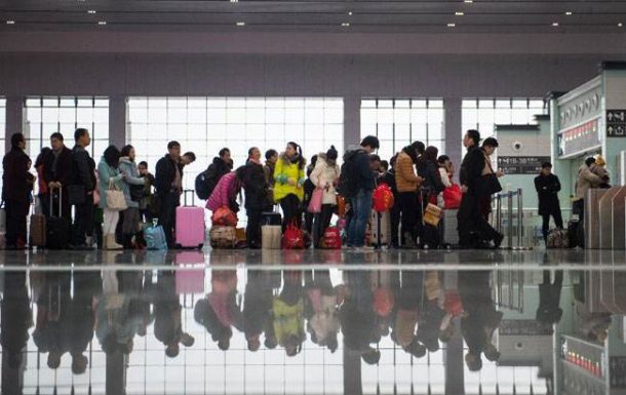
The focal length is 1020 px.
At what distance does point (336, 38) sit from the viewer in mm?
35781

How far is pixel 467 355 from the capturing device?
2832mm

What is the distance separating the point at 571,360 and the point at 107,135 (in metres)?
35.4

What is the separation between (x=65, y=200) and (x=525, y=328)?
1225 cm

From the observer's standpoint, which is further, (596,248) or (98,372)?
(596,248)

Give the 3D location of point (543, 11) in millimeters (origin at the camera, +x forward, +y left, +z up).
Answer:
(31344, -7059, 5692)

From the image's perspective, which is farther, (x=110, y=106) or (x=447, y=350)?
(x=110, y=106)

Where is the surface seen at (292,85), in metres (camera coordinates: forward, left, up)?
(36.53, 0.71, 3.99)

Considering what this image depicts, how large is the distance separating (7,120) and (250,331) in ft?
114

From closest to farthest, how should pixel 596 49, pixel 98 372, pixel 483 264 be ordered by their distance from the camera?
pixel 98 372
pixel 483 264
pixel 596 49

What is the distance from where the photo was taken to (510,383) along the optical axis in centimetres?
233

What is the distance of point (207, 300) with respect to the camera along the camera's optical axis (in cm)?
480

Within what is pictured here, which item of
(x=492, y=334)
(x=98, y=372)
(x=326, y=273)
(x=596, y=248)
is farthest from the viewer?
(x=596, y=248)

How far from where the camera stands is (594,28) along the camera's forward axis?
34125 millimetres

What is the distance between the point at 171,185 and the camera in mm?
16125

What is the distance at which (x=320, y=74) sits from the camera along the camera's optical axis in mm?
36406

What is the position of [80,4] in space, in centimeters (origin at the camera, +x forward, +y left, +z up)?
(3055, 694, 576)

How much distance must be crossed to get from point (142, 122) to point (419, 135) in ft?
33.6

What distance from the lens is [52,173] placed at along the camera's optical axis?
47.9 feet

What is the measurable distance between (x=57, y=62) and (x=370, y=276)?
3127 centimetres

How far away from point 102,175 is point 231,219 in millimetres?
2495

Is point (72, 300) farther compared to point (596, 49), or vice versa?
point (596, 49)

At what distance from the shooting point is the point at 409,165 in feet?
48.8
